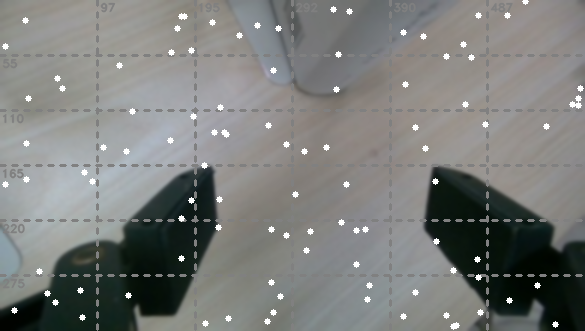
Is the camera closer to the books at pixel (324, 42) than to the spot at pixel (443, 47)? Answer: yep
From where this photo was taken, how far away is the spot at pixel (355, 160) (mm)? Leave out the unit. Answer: 206
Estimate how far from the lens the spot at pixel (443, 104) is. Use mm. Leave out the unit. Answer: 227
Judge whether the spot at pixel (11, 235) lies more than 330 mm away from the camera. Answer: nope
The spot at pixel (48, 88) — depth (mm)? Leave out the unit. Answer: 162
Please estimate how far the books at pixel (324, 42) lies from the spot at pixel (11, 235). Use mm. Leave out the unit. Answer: 188
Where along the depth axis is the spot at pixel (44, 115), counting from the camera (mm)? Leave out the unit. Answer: 161
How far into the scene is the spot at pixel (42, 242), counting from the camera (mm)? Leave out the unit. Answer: 158
